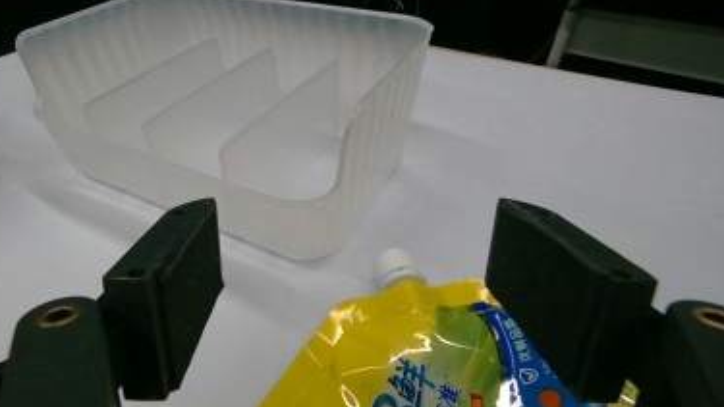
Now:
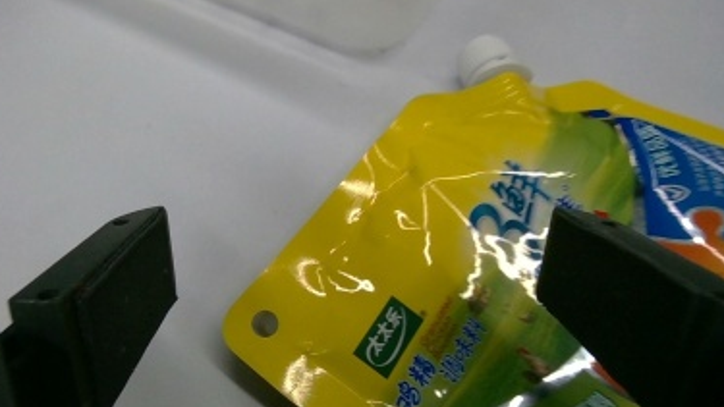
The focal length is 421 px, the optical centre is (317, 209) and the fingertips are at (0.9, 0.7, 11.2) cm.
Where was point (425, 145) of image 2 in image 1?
[343, 344]
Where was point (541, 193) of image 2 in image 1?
[427, 382]
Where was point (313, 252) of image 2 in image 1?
out of view
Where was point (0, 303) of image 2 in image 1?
out of view
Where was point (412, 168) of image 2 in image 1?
[331, 364]
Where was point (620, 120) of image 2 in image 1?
[492, 313]
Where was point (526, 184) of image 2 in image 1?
[414, 375]
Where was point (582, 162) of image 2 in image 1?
[457, 354]
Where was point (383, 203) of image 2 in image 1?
[309, 395]
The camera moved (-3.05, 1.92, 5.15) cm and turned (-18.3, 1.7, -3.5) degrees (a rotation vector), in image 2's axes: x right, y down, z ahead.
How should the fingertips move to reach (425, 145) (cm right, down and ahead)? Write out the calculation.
Match in image 1: (343, 344)
Lens distortion: small
With the camera's turn undone = (343, 344) rotated by (18.3, -1.7, 3.5) degrees = (326, 206)
Parallax in x = 326 - 425 = -99 px
Pixels from centre = 326 - 317 = 9 px
Depth = (focal length * move right - pixels from centre * move ahead) / parallax = (421 * (-3.05) - 9 * 5.15) / (-99) = (-1284.05 - 46.35) / (-99) = -1330.4 / (-99) = 13.4 cm
Right of the camera = (x - centre x) * depth / focal length = (425 - 317) * 13.4 / 421 = 3.4 cm
Down from the camera = (y - centre y) * depth / focal length = (145 - 209) * 13.4 / 421 = -2.0 cm
Offset = (right, down, depth) - fingertips = (3.4, -2.0, 13.4) - (0.9, 0.7, 11.2) = (2.5, -2.7, 2.2) cm
Between the fingers? no
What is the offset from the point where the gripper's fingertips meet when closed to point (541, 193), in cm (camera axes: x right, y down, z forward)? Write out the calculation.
Match in image 1: (427, 382)
Lens distortion: small
With the camera's turn undone = (427, 382) rotated by (18.3, -1.7, 3.5) degrees = (400, 244)
Parallax in x = 400 - 541 = -141 px
Pixels from centre = 400 - 317 = 83 px
Depth = (focal length * move right - pixels from centre * move ahead) / parallax = (421 * (-3.05) - 83 * 5.15) / (-141) = (-1284.05 - 427.45) / (-141) = -1711.5 / (-141) = 12.1 cm
Right of the camera = (x - centre x) * depth / focal length = (541 - 317) * 12.1 / 421 = 6.4 cm
Down from the camera = (y - centre y) * depth / focal length = (193 - 209) * 12.1 / 421 = -0.5 cm
Offset = (right, down, depth) - fingertips = (6.4, -0.5, 12.1) - (0.9, 0.7, 11.2) = (5.5, -1.2, 0.9) cm
Between the fingers? no
